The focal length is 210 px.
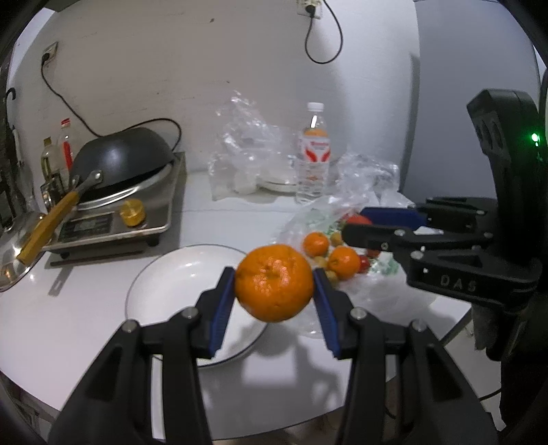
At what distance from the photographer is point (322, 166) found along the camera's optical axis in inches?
15.74

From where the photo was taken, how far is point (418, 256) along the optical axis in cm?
8.6

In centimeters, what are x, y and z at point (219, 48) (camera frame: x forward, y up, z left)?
(47.6, 54.3, 16.5)

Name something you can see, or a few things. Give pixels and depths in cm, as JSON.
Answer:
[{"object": "white plate", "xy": [178, 274], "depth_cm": 26.1}]

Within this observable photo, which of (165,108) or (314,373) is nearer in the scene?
(314,373)

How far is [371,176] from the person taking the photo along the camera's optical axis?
1.243 feet

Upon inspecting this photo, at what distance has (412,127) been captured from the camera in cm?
79.1

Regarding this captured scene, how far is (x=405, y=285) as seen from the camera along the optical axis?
0.833 feet

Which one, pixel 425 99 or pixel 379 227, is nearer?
pixel 379 227

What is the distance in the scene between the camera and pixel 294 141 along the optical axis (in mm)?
445

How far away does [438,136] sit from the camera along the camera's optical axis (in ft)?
1.616

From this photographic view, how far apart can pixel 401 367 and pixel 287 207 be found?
41.9 cm

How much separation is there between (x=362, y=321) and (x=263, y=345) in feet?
0.531

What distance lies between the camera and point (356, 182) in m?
0.382

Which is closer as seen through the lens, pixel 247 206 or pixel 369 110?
pixel 247 206

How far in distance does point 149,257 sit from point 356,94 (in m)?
0.853

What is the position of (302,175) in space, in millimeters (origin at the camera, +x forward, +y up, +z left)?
(417, 94, -62)

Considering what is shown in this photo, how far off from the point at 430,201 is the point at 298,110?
634mm
